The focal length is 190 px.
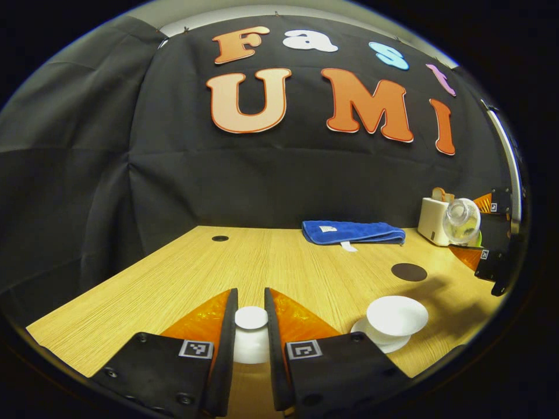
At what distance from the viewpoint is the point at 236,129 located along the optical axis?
0.59m

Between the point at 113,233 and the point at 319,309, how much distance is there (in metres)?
0.67

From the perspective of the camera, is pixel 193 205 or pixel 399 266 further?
pixel 193 205

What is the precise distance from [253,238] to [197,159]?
1.263ft

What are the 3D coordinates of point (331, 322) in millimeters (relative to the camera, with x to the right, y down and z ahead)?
(84, 183, 216)

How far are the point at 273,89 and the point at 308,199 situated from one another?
474 mm

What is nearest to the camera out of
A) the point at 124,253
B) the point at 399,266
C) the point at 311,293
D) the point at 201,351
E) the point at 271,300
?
the point at 201,351

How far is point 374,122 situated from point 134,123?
898mm

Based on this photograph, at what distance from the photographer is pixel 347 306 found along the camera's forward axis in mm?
254

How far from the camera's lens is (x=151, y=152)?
548mm

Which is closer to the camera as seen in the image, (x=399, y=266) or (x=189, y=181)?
(x=399, y=266)

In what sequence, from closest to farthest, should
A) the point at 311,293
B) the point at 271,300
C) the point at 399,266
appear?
1. the point at 271,300
2. the point at 311,293
3. the point at 399,266

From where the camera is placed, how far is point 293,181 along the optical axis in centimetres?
64.5

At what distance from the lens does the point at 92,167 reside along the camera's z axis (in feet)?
1.11

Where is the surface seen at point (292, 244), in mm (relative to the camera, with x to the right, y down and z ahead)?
(41, 123, 575)

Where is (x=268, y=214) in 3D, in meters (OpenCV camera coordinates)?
(-0.041, 0.021, 0.687)

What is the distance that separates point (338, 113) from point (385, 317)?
0.66 m

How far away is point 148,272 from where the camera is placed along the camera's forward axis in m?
0.29

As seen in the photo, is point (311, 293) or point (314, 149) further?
point (314, 149)

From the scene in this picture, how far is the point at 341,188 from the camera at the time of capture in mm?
642

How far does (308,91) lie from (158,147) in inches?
23.72

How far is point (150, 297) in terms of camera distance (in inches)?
8.57

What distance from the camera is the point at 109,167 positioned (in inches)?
16.39
